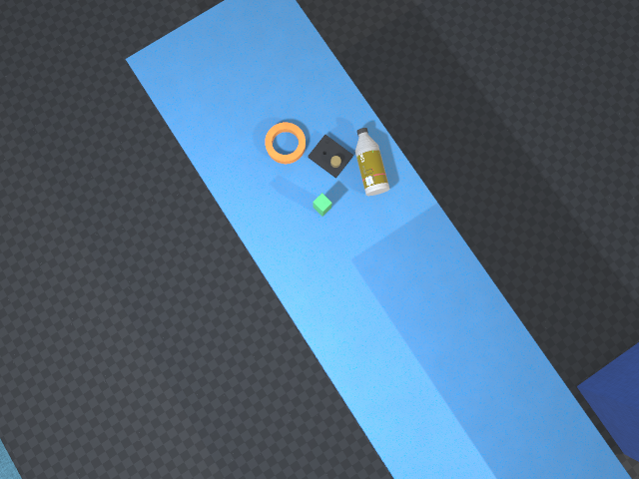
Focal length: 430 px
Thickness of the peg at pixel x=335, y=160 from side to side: 28 mm
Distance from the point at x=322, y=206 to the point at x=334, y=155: 173 mm
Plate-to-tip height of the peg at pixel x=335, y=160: 19 mm
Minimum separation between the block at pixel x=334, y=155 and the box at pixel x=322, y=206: 73 mm
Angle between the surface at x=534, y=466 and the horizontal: 0 deg
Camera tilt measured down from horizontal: 83 deg
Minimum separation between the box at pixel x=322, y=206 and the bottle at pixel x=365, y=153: 100 mm
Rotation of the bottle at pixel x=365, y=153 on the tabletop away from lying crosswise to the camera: 77 deg
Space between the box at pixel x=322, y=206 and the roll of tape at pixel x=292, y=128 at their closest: 133 mm
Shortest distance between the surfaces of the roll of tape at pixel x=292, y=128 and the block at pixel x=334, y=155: 18 mm
